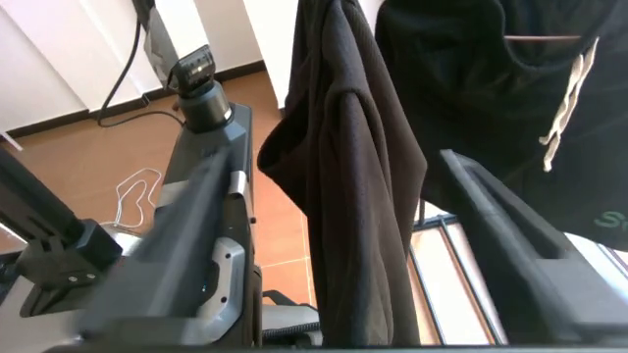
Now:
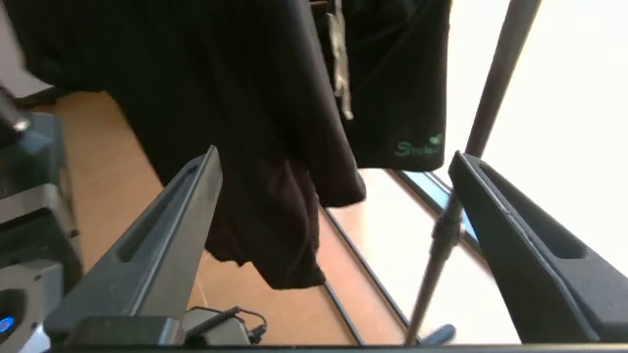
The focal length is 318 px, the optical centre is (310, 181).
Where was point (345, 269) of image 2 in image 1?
[462, 320]
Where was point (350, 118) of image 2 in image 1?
[548, 170]
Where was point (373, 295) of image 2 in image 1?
out of view
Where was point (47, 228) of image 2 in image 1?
[237, 212]
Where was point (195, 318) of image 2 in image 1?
[305, 316]
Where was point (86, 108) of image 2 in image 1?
[245, 95]
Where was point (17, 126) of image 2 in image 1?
[226, 115]
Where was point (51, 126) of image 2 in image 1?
[248, 118]
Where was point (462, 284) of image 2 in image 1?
out of view
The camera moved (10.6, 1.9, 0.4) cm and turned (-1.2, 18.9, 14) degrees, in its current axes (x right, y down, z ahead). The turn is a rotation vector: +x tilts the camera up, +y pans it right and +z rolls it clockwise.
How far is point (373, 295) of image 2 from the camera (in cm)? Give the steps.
Match in image 1: out of view, so can't triangulate
Depth ≈ 112.8 cm
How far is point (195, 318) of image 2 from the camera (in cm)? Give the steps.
Match in image 1: (305, 316)
Lens distortion: small
With the camera's turn undone = (305, 316) rotated by (1.2, -18.9, -14) degrees = (232, 324)
Parallax in x = 232 − 195 = 37 px
Pixels from centre = 232 − 310 = -78 px
Depth = (focal length × move right − pixels from centre × move ahead) ÷ parallax = (318 × 10.6 − (-78) × 0.4) ÷ 37 = (3370.8 − (-31.2)) ÷ 37 = 3402 ÷ 37 = 91.9 cm
